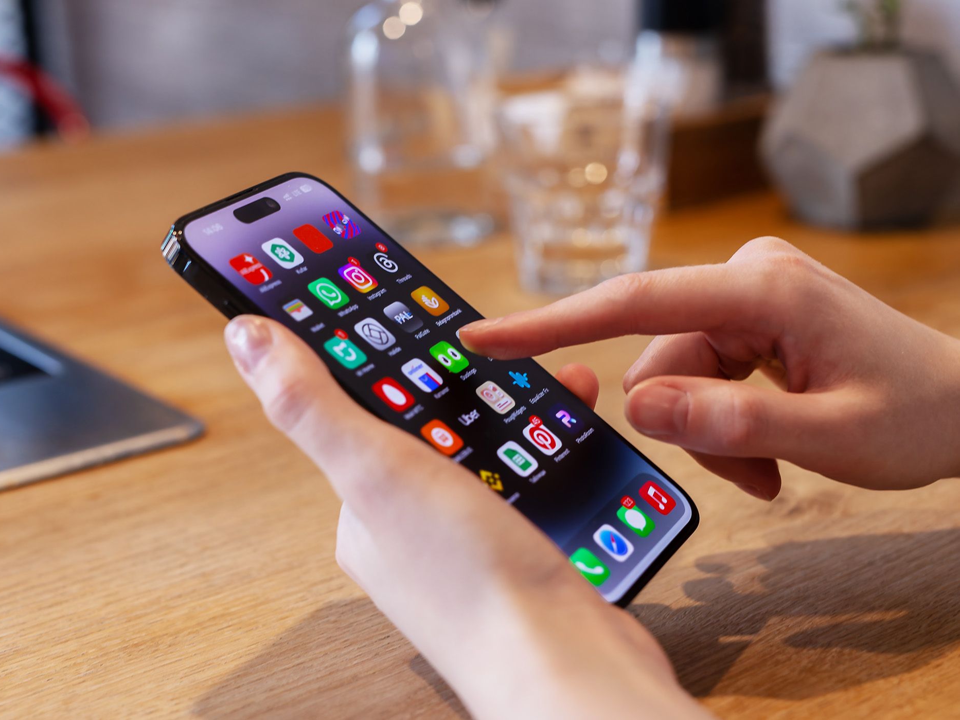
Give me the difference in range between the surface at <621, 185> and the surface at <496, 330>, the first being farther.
29.6 centimetres

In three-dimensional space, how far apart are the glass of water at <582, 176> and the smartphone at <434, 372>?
30.7 centimetres

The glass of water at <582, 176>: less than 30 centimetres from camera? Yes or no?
No

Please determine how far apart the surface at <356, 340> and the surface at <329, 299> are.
1.3 centimetres

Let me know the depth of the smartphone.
41.0 centimetres

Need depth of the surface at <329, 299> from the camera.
40.6 centimetres

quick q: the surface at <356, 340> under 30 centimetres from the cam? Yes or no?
No

